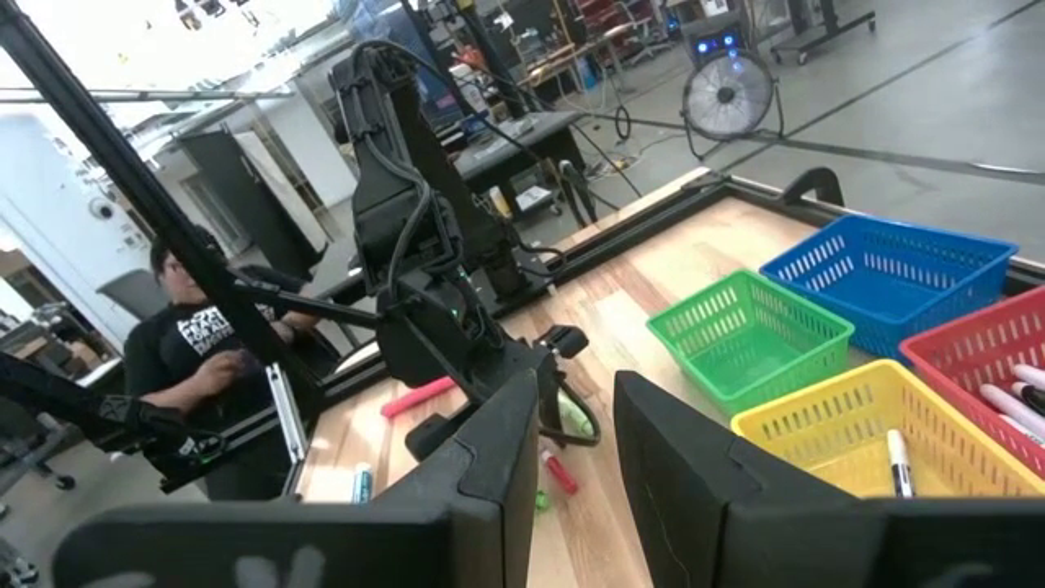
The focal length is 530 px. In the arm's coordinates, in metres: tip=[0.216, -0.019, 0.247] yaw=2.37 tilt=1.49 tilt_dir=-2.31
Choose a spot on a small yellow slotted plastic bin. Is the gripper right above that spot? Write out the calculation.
Small yellow slotted plastic bin: pixel (822, 427)
Going straight down, the gripper lands: below the picture
Gap right in the picture ≈ 0.110 m
Gap up in the picture ≈ 0.201 m
Picture right, in the arm's axes = (cos(yaw), sin(yaw)) = (cos(2.37), sin(2.37)) = (-0.717, 0.697)
Picture up, in the arm's axes = (-sin(yaw), cos(yaw)) = (-0.697, -0.717)
Move = gap right × picture right + gap up × picture up = 0.110 × (-0.717, 0.697) + 0.201 × (-0.697, -0.717) = (-0.219, -0.067) m
New position = tip + move = (0.216, -0.019) + (-0.219, -0.067) = (-0.003, -0.086) m
Length of the move = √((-0.219)² + (-0.067)²) = 0.229 m
Lined up (within 0.02 m)? 0.229 ≥ 0.02, so no
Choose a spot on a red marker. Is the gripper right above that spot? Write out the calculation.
Red marker: pixel (549, 459)
Going straight down, the gripper lands: below the picture
Gap right in the picture ≈ -0.099 m
Gap up in the picture ≈ 0.281 m
Picture right, in the arm's axes = (cos(yaw), sin(yaw)) = (cos(2.37), sin(2.37)) = (-0.717, 0.697)
Picture up, in the arm's axes = (-sin(yaw), cos(yaw)) = (-0.697, -0.717)
Move = gap right × picture right + gap up × picture up = -0.099 × (-0.717, 0.697) + 0.281 × (-0.697, -0.717) = (-0.125, -0.270) m
New position = tip + move = (0.216, -0.019) + (-0.125, -0.270) = (0.091, -0.289) m
Length of the move = √((-0.125)² + (-0.270)²) = 0.298 m
Lined up (within 0.02 m)? 0.298 ≥ 0.02, so no
